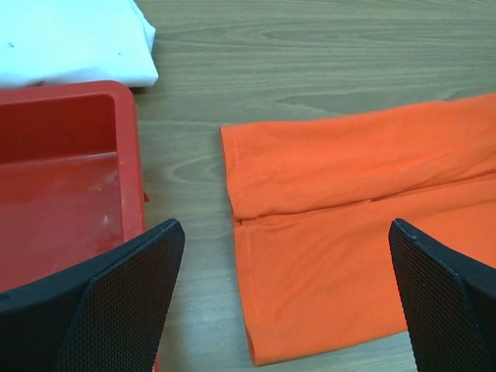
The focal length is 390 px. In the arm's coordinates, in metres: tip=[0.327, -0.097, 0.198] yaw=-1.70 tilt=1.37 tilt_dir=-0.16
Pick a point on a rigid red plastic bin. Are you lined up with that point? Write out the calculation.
Rigid red plastic bin: at (63, 176)
Going straight down, the gripper lands at: (261, 307)
Error right in the picture: about -0.174 m
Error up in the picture: about 0.102 m
Picture right, in the arm's axes = (cos(yaw), sin(yaw)) = (cos(-1.70), sin(-1.70)) = (-0.129, -0.992)
Picture up, in the arm's axes = (-sin(yaw), cos(yaw)) = (0.992, -0.129)
Move = error right * picture right + error up * picture up = -0.174 * (-0.129, -0.992) + 0.102 * (0.992, -0.129) = (0.124, 0.159) m
Target = tip + move = (0.327, -0.097) + (0.124, 0.159) = (0.451, 0.062) m
Distance to move = sqrt(0.124^2 + 0.159^2) = 0.202 m
Lined up (within 0.02 m)? 0.202 >= 0.02, so no
